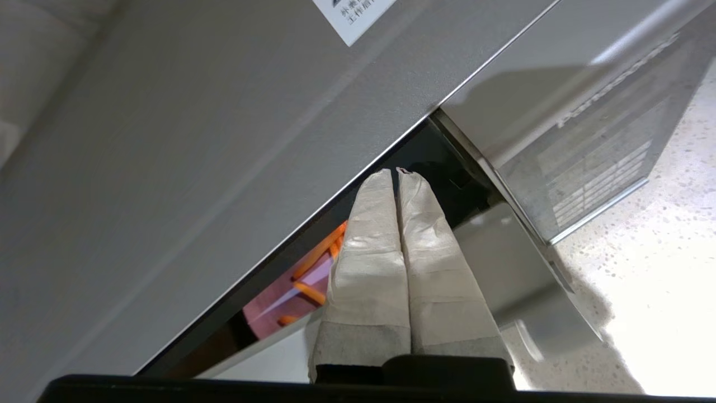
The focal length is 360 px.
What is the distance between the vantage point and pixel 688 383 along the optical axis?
27.6 centimetres

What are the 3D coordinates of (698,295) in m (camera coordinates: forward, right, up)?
(0.282, 0.269, -0.073)

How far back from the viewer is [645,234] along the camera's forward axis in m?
0.307

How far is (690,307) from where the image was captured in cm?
28.3

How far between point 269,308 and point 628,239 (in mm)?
393

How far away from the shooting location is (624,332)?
0.302m

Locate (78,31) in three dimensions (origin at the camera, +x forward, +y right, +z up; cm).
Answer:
(35.1, -27.8, 17.0)

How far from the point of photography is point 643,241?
1.007 ft

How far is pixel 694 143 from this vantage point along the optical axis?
0.985ft

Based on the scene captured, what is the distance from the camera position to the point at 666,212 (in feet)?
0.991

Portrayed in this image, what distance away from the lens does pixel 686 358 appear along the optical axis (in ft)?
0.915

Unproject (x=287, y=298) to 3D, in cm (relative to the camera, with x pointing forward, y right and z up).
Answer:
(44.5, -8.9, -11.7)

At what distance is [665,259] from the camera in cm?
29.7

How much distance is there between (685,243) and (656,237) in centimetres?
1.9
